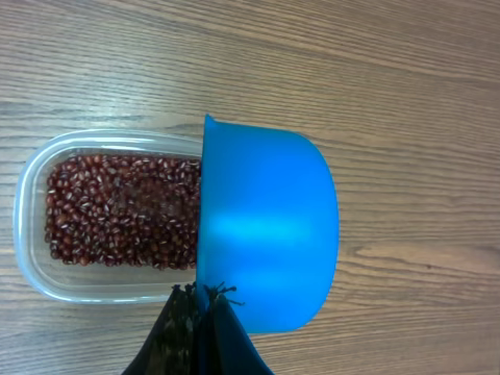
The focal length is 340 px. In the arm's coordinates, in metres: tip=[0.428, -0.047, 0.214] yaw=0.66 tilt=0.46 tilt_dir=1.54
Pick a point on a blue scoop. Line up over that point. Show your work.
Blue scoop: at (268, 243)
Going straight down, the gripper lands at: (137, 211)
Error right in the image ≈ 0.020 m
Error up in the image ≈ 0.017 m, ignoring height (the point only appears below the landing spot because of the viewpoint)
Image right, in the arm's axes = (cos(yaw), sin(yaw)) = (cos(0.66), sin(0.66)) = (0.790, 0.613)
Image up, in the arm's axes = (-sin(yaw), cos(yaw)) = (-0.613, 0.790)
Move = error right * image right + error up * image up = 0.020 * (0.790, 0.613) + 0.017 * (-0.613, 0.790) = (0.005, 0.026) m
Goal = tip + move = (0.428, -0.047) + (0.005, 0.026) = (0.433, -0.021) m
Length of the move = sqrt(0.005^2 + 0.026^2) = 0.026 m
Lined up already (within 0.02 m)? 0.026 >= 0.02, so no
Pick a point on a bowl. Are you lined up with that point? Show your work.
Bowl: at (95, 284)
Going straight down, the gripper lands at: (137, 211)
Error right in the image ≈ -0.033 m
Error up in the image ≈ -0.053 m
Image right, in the arm's axes = (cos(yaw), sin(yaw)) = (cos(0.66), sin(0.66)) = (0.790, 0.613)
Image up, in the arm's axes = (-sin(yaw), cos(yaw)) = (-0.613, 0.790)
Move = error right * image right + error up * image up = -0.033 * (0.790, 0.613) + (-0.053) * (-0.613, 0.790) = (0.006, -0.062) m
Goal = tip + move = (0.428, -0.047) + (0.006, -0.062) = (0.434, -0.109) m
Length of the move = sqrt(0.006^2 + (-0.062)^2) = 0.062 m
Lined up (within 0.02 m)? 0.062 >= 0.02, so no
